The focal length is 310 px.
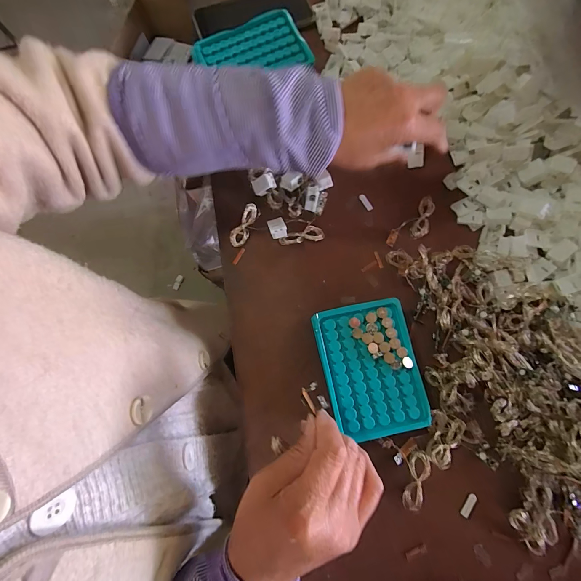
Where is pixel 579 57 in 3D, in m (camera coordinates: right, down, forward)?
(0.268, -0.216, 0.284)

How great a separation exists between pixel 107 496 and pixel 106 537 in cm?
2.4

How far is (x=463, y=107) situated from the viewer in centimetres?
38.7

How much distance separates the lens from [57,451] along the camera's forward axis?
0.19m

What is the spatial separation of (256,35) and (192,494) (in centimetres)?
54.4

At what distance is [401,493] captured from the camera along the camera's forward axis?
0.32 m

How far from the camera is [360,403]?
0.32 m

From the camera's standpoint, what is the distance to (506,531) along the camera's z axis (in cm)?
30.8

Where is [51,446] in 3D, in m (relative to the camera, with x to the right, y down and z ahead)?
(-0.146, 0.095, 0.187)

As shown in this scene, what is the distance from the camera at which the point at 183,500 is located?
275 mm

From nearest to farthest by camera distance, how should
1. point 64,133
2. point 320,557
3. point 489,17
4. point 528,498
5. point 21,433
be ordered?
point 21,433 → point 320,557 → point 64,133 → point 528,498 → point 489,17

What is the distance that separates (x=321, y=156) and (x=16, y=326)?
25.6 cm

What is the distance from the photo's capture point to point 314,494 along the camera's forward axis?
7.72 inches

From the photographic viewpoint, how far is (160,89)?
265mm

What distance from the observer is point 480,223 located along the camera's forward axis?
0.38m

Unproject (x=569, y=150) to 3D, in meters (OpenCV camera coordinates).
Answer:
(0.322, -0.162, 0.353)

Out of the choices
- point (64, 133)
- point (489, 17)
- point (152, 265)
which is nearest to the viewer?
point (64, 133)

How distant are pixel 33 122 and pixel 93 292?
131mm

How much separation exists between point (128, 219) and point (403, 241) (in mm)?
1070

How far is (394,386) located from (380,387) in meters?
0.01

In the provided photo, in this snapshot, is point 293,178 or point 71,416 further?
point 293,178

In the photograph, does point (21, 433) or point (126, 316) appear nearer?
point (21, 433)
